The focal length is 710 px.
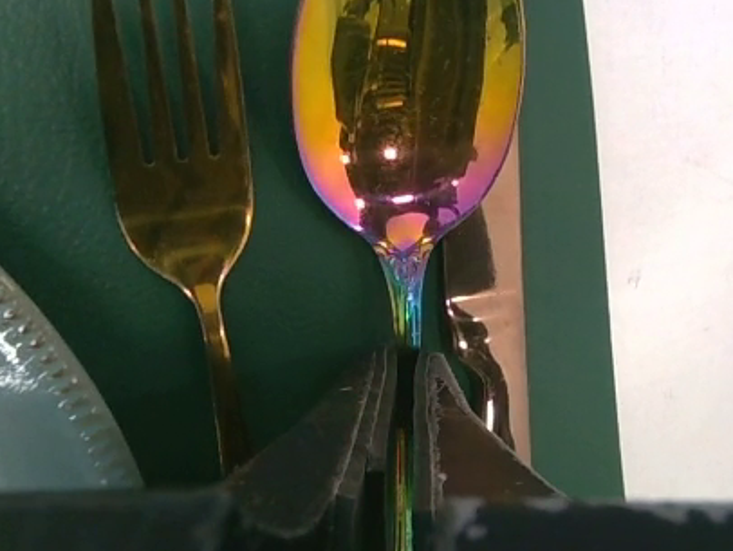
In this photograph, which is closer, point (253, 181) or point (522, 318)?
point (253, 181)

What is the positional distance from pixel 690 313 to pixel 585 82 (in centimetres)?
7.1

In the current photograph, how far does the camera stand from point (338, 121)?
121 millimetres

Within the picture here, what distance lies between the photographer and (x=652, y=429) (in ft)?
0.608

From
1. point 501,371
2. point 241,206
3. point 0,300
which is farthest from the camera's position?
point 501,371

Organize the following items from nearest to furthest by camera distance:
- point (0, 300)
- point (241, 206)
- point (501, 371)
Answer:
point (0, 300) < point (241, 206) < point (501, 371)

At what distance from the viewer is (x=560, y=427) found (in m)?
0.172

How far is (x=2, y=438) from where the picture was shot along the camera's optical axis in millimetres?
109

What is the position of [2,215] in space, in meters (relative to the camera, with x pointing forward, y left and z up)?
(0.121, 0.059, 0.010)

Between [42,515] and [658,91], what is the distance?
0.553 ft

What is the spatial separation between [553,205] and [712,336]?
69mm

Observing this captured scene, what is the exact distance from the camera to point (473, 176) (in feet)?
0.406

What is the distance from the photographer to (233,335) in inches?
5.41

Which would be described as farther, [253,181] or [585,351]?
[585,351]

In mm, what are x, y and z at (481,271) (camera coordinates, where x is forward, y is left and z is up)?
(151, -25, 1)

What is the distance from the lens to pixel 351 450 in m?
0.089

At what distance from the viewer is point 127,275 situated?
12.9 centimetres

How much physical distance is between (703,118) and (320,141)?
10.9 cm

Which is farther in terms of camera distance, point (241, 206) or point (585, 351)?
point (585, 351)

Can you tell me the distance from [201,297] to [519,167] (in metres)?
0.073

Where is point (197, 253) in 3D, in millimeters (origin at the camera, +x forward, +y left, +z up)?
(129, 30, 4)

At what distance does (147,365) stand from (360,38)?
0.069 m

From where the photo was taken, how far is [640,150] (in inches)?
6.62
